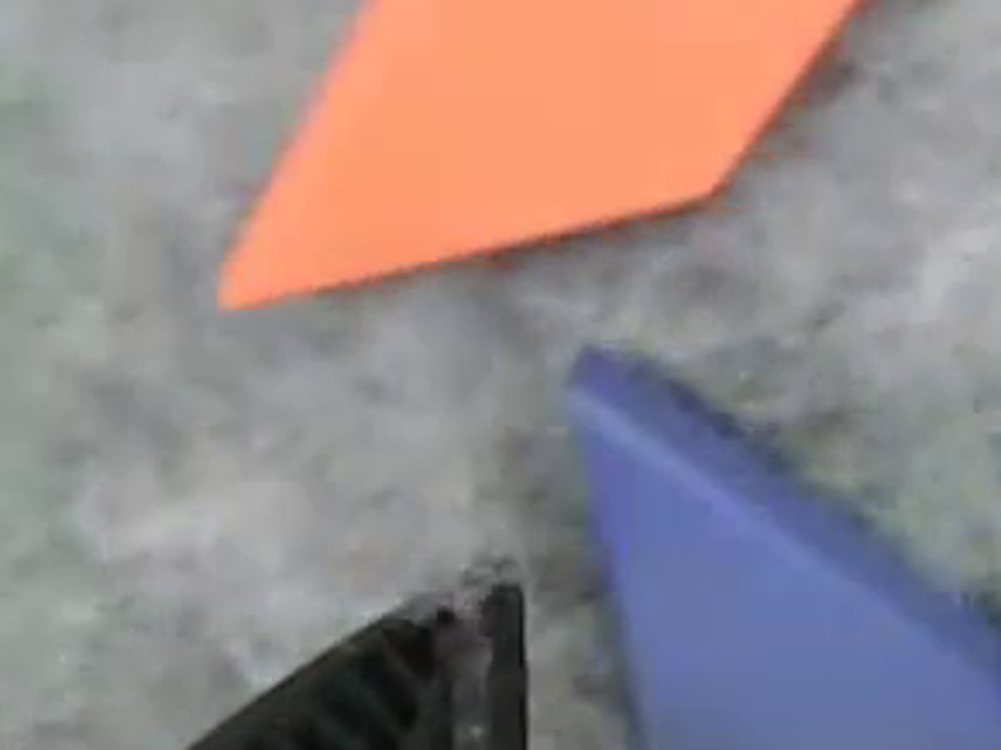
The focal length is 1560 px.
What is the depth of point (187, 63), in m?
0.11
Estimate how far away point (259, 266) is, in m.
0.11
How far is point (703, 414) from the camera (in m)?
0.12
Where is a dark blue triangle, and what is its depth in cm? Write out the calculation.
Pixel: (851, 734)
Opposite edges: (636, 707), (999, 628)
Apparent size = √((999 − 636)² + (707 − 628)²) = 371 px
True size ≈ 2.9 cm
Distance from the camera = focal length × true size ÷ apparent size = 1560 × 2.9 ÷ 371 = 12.2 cm
